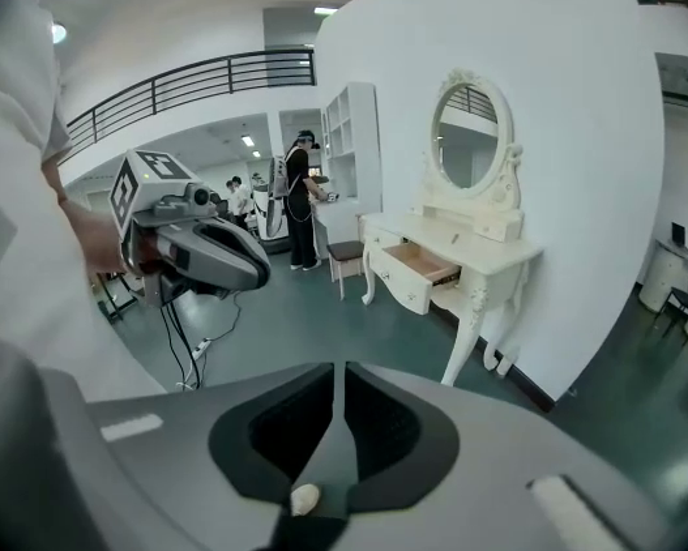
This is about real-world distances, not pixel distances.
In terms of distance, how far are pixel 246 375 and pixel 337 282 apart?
1238mm

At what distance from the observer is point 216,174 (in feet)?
11.72

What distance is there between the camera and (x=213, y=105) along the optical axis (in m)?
2.50

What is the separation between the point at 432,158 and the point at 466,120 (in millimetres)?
310

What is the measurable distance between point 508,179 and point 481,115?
382 mm

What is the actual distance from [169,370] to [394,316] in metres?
1.84

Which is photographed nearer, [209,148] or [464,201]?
[464,201]

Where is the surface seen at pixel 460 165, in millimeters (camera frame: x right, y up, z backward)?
(684, 643, -967)

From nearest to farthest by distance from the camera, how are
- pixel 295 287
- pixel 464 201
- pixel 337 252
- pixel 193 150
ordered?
pixel 464 201 → pixel 337 252 → pixel 295 287 → pixel 193 150

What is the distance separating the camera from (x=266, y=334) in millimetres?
1471

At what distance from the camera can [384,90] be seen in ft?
4.38

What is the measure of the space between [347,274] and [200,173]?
4.17m

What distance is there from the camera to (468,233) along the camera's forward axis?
0.86 meters

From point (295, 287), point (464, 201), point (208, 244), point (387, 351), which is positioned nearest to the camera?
point (208, 244)

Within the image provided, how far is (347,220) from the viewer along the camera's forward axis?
1.94m

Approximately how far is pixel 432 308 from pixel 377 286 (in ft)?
1.89

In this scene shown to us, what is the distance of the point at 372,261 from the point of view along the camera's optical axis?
0.91m

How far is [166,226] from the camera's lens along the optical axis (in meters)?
0.14

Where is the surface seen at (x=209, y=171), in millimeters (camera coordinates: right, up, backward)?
(-2964, 2289, -3515)

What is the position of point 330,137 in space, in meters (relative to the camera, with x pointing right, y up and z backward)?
(-0.155, 1.699, -2.121)

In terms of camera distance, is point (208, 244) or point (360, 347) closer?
point (208, 244)

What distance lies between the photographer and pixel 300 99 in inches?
115.21
